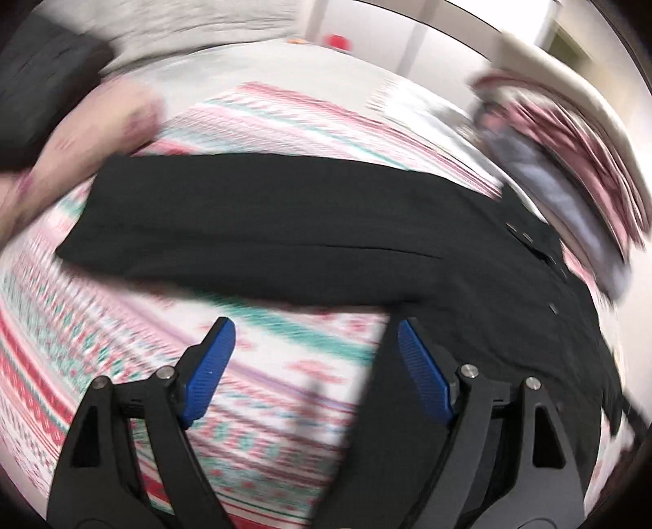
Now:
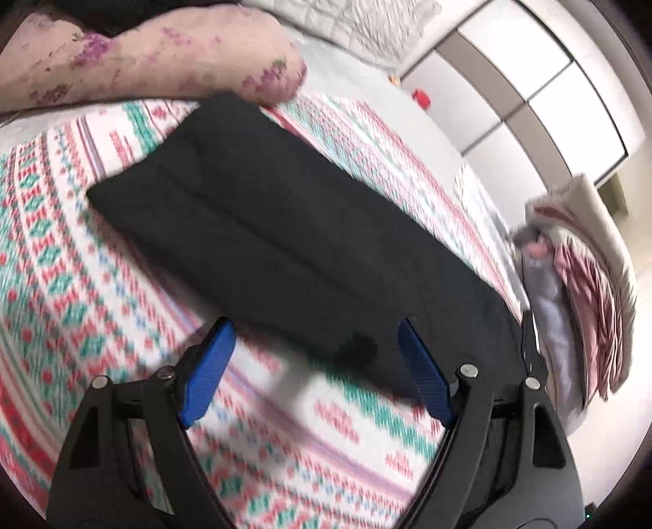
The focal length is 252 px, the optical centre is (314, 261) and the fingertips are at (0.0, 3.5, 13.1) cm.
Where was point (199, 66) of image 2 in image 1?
[84, 155]
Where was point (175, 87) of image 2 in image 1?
[79, 175]
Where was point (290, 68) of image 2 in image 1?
[141, 113]
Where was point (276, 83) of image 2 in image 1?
[135, 130]
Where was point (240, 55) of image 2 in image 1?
[106, 128]
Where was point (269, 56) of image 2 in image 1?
[126, 114]
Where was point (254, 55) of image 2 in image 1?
[116, 121]
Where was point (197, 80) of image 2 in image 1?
[88, 164]
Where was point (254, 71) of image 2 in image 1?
[119, 132]
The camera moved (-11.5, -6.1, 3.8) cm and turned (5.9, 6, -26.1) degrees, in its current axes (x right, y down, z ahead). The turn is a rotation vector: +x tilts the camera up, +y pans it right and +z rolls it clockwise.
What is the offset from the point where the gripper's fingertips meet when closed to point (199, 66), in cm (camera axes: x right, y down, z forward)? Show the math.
Same point in image 1: (84, 155)
Lens distortion: too large to triangulate
Estimated depth ≈ 13.7 cm
Right of the camera ≈ -9.1 cm
Down from the camera ≈ -15.4 cm
Offset = (right, down, depth) - fingertips = (-9.1, -15.4, 13.7) - (0.0, 3.5, 13.1) = (-9.1, -18.9, 0.6) cm
Is that point where the fingertips would close? no
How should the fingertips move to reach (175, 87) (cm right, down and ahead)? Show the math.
Same point in image 1: (79, 175)
Lens distortion: too large to triangulate
Estimated depth ≈ 14.0 cm
Right of the camera ≈ -11.1 cm
Down from the camera ≈ -13.8 cm
Offset = (right, down, depth) - fingertips = (-11.1, -13.8, 14.0) - (0.0, 3.5, 13.1) = (-11.1, -17.3, 0.9) cm
Is that point where the fingertips would close? no
